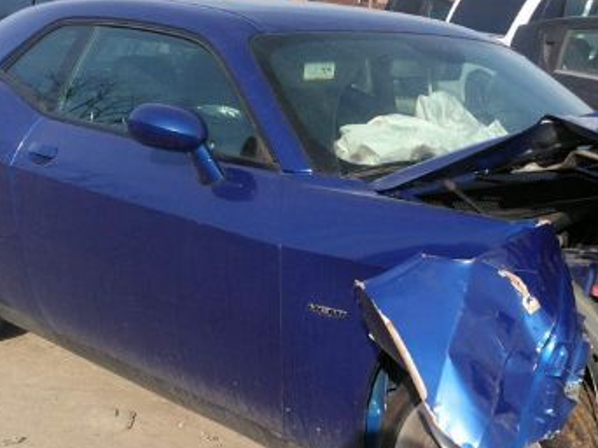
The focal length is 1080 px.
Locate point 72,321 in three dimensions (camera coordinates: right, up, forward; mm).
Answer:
(-848, -373, 4203)

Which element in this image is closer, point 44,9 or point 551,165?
point 551,165

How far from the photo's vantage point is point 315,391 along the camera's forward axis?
315 cm

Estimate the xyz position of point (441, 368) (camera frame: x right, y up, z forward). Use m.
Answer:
(0.32, -0.32, 2.41)

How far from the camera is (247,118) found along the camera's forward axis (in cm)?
358

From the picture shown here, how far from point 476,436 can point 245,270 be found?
1.16m

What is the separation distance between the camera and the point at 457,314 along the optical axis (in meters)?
2.45

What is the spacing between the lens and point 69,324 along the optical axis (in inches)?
167

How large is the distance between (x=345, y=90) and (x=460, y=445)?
1.70m

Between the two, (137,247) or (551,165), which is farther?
(137,247)

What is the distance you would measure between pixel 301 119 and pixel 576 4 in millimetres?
8705

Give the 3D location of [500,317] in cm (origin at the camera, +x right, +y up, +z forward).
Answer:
(46, -21, 242)

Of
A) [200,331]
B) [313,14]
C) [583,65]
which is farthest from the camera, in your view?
[583,65]

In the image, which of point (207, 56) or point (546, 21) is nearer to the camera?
point (207, 56)

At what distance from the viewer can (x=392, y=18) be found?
453cm

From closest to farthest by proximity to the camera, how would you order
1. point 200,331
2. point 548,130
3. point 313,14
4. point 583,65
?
point 548,130
point 200,331
point 313,14
point 583,65

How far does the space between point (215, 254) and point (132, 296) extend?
1.74ft

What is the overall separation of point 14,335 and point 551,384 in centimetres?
363

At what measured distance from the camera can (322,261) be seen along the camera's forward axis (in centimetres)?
307

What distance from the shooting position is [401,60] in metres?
4.00

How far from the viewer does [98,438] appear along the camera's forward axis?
14.1 feet

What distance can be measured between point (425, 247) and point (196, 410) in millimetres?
1314

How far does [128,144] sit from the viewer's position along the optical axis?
394 centimetres
